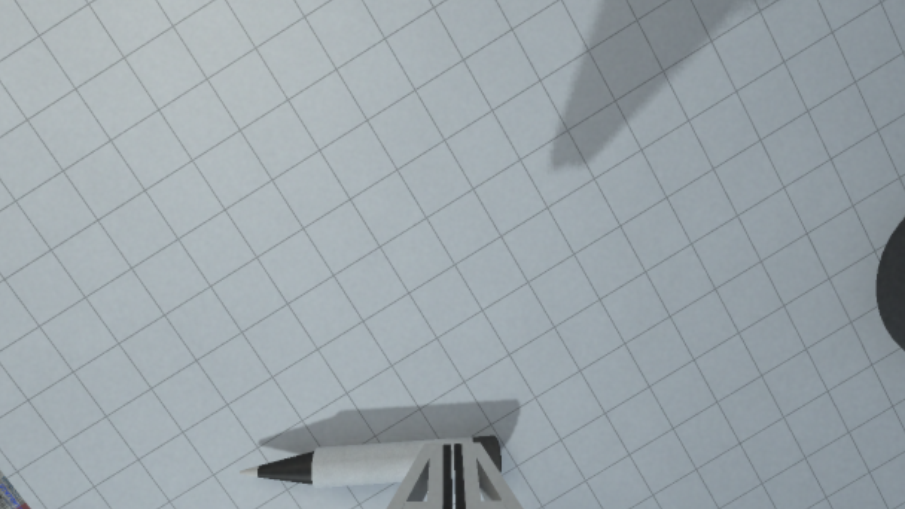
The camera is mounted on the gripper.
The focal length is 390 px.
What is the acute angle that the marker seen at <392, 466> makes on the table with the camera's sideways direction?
3 deg
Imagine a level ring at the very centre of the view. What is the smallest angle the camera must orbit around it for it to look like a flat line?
85 deg
